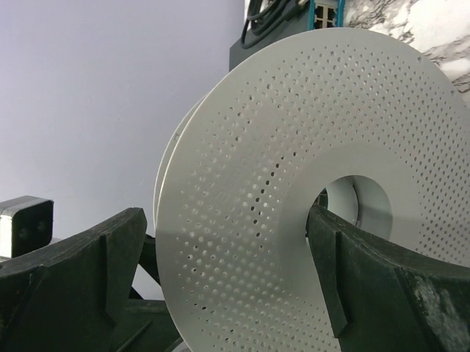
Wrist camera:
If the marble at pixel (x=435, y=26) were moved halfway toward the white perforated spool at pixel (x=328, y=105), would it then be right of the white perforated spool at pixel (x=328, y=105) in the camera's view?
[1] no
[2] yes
[2]
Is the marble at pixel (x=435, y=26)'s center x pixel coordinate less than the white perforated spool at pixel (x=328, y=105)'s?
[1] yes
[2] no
[2]
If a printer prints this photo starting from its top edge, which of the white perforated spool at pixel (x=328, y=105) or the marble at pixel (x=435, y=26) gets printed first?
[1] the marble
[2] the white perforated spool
[1]
